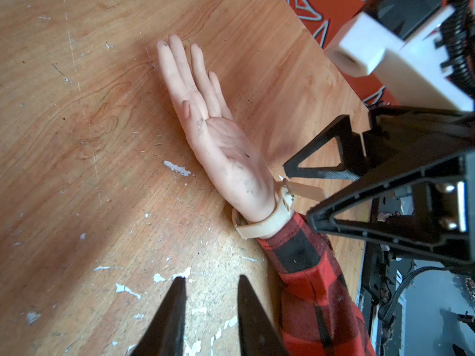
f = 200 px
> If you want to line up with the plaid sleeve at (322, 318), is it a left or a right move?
Right
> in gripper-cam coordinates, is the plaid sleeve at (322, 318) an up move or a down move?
Down
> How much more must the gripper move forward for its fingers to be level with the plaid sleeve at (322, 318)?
4.6 centimetres
